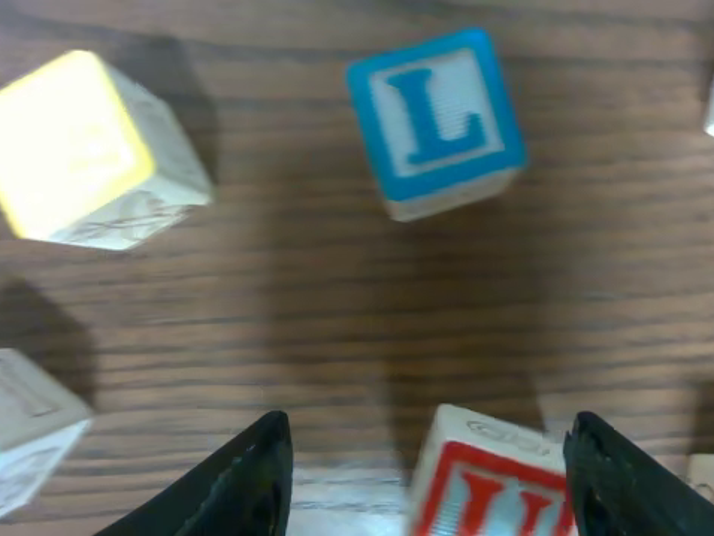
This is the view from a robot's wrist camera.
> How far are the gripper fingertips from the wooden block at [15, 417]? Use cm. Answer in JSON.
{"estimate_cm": 9.0}
